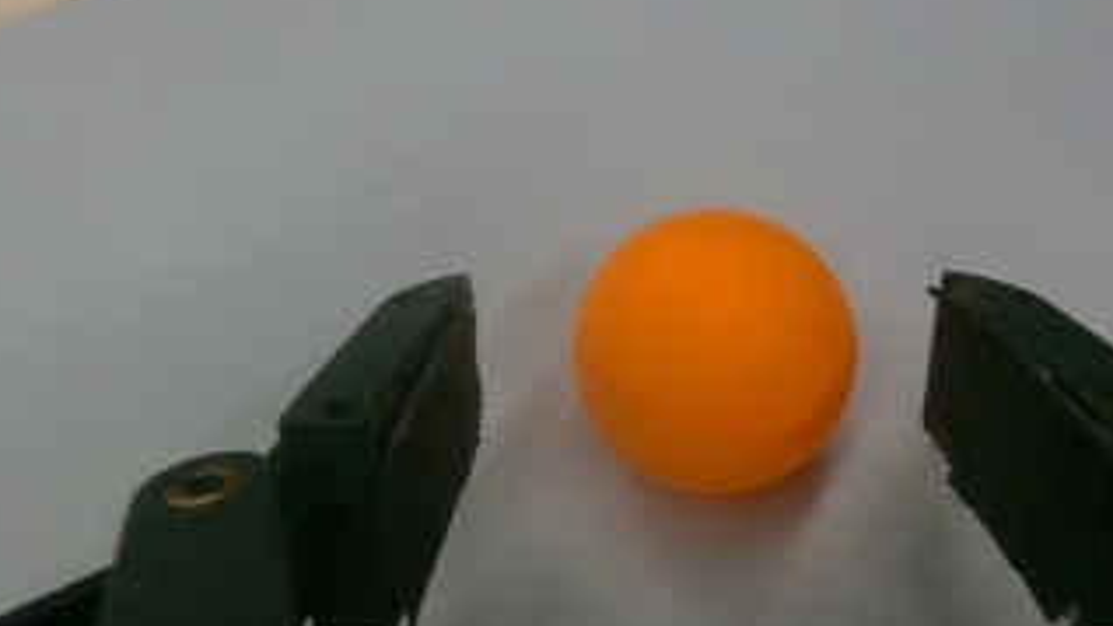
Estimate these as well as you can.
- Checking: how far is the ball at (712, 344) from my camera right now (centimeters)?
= 9.3
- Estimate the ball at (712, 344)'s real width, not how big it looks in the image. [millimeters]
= 37
